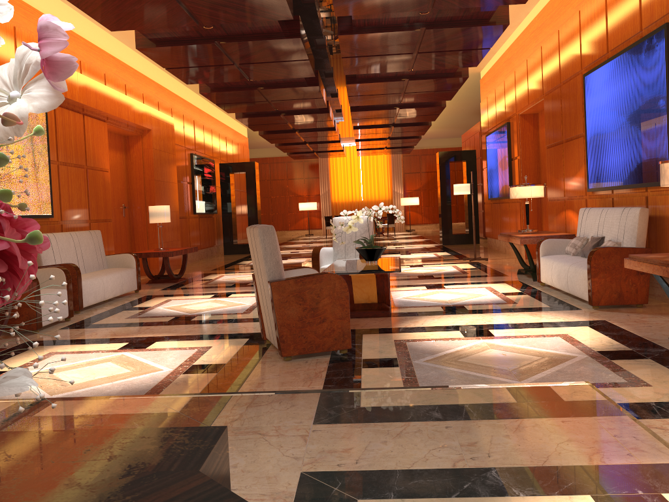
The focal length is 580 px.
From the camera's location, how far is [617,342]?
13.6ft

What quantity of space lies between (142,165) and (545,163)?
7.35 metres

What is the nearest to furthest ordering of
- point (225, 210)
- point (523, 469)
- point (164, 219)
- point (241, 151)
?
point (523, 469), point (164, 219), point (225, 210), point (241, 151)

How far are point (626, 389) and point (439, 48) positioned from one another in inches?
242

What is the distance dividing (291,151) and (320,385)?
1782 centimetres

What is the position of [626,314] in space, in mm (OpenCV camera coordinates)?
(2600, 768, 5159)

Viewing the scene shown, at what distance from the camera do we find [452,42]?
7.95m

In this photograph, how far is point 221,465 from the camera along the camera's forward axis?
674 millimetres

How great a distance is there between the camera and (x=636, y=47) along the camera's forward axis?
5.78 metres

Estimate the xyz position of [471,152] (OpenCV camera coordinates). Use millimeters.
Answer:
(3626, -1991, 15335)

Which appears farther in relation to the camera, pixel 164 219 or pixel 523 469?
pixel 164 219

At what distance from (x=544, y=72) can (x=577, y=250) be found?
138 inches

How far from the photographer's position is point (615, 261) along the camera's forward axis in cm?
537

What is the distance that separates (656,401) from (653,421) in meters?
0.32

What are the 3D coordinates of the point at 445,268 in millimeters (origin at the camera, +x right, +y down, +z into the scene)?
(1855, 678, 9699)

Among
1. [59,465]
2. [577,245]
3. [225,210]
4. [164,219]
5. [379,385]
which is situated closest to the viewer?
[59,465]

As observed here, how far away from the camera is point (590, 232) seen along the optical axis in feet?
21.3

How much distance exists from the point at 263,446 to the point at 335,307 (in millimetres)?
3416

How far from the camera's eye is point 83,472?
0.67 m

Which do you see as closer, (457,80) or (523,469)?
(523,469)

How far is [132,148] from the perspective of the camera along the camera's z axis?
1088cm

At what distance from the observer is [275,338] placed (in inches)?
166

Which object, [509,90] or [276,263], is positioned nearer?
[276,263]
